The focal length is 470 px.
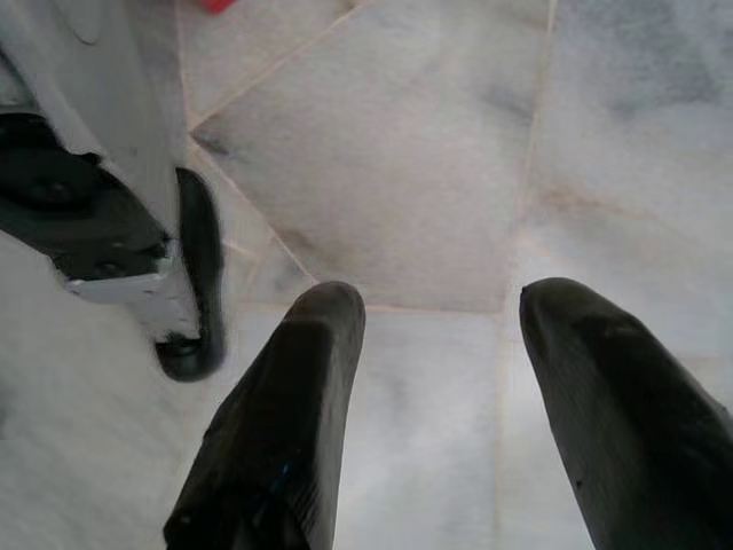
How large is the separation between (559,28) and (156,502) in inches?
26.98

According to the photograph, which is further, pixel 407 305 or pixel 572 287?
pixel 407 305

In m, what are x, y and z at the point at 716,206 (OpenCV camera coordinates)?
(0.405, -0.071, 0.538)

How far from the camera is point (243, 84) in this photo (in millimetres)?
463

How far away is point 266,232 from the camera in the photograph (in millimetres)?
495

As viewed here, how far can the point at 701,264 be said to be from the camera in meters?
0.546

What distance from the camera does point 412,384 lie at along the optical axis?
52.2 centimetres

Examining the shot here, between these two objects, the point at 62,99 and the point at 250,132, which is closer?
the point at 62,99

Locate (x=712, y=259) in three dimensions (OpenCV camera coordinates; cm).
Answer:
(40.8, -0.9, 54.7)

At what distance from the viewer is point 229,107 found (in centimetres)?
46.6

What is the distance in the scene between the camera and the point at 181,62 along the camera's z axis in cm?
45.0

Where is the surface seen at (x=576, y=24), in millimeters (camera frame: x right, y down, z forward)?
(220, -258, 490)

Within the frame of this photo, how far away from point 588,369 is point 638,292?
0.552 m

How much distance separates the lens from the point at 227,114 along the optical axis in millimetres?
467

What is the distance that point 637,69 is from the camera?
19.83 inches

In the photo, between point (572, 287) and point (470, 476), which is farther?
point (470, 476)

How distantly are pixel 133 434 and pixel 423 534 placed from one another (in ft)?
1.165

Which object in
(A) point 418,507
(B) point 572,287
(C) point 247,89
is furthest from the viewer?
(A) point 418,507

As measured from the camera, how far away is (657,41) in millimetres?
502

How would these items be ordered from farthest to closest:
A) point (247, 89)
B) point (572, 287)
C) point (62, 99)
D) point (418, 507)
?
point (418, 507)
point (247, 89)
point (62, 99)
point (572, 287)

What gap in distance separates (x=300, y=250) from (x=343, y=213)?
6.1cm

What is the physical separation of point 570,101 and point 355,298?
49.5cm

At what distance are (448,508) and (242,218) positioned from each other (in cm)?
41.4
